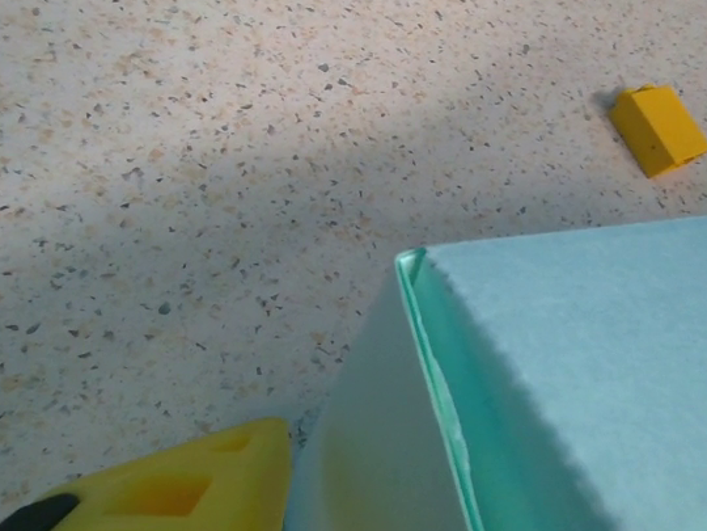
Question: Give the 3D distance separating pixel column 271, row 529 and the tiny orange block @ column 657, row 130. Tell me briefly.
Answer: About 23.3 centimeters apart.

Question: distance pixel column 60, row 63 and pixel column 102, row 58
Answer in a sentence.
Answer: My estimate is 1.2 centimeters.

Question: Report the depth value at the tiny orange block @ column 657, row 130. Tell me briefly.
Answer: Looks like 22.7 centimeters.

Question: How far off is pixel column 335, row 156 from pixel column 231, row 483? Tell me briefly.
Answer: ~13.3 centimeters

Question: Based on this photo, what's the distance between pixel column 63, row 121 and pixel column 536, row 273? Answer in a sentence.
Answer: I'd say 15.0 centimeters.

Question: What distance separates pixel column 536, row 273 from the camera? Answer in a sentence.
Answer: Pixel column 536, row 273 sits about 6.4 centimeters away.

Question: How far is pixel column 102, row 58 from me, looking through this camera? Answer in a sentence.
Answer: The camera is 16.6 centimeters from pixel column 102, row 58.

